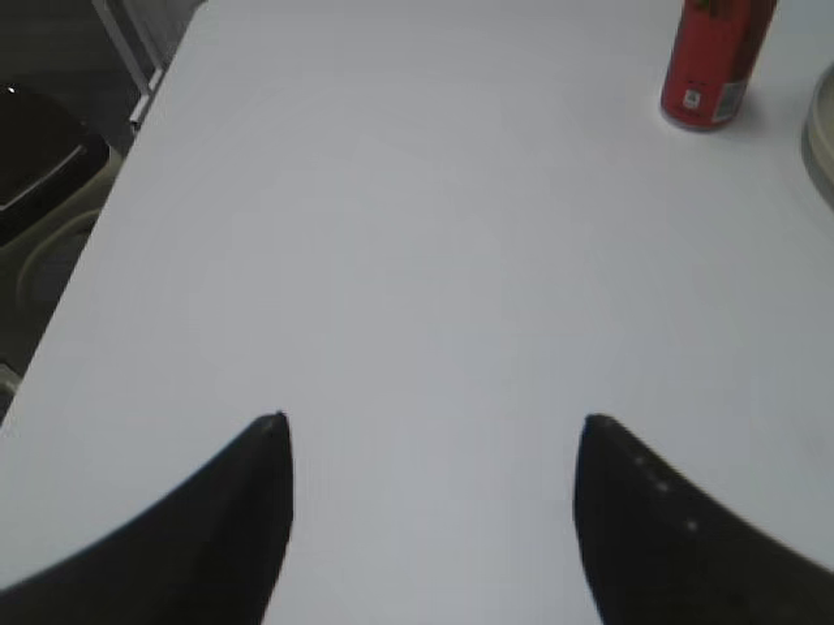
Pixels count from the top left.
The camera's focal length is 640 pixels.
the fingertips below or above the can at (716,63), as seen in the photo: below
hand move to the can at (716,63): right: 191 mm; up: 60 mm; forward: 349 mm
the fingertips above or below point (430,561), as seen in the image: above
